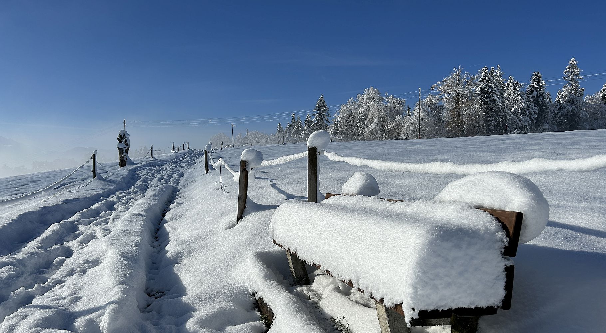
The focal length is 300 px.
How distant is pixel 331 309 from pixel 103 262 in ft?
9.44

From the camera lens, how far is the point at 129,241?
393 centimetres

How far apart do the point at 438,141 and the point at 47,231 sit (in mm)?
14782

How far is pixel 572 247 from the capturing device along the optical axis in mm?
2090

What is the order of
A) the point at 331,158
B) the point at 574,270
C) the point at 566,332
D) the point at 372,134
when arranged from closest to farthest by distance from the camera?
the point at 566,332
the point at 574,270
the point at 331,158
the point at 372,134

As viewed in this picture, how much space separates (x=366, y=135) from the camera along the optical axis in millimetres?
48500

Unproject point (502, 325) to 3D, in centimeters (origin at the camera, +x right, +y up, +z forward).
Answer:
(97, -78, 145)

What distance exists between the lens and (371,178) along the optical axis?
8.43 feet

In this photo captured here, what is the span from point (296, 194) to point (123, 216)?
11.2 ft

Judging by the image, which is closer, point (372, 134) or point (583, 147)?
point (583, 147)

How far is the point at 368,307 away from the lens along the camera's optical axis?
1.99 meters

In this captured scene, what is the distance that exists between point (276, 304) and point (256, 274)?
47cm

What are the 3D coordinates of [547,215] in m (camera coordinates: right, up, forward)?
(1.05, -0.21, 1.27)

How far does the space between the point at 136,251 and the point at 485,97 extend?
44.9m

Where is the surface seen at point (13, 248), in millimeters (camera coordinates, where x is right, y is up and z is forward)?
(-4043, -1144, 4137)

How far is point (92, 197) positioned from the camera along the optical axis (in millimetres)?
7484

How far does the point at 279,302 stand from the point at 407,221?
1226mm

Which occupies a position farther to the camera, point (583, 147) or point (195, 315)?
point (583, 147)

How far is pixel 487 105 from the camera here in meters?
38.8

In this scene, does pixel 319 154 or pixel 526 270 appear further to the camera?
pixel 319 154

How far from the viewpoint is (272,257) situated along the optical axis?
2887mm

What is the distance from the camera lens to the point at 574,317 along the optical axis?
4.59 feet

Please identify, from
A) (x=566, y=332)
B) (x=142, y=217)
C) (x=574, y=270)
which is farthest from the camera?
(x=142, y=217)
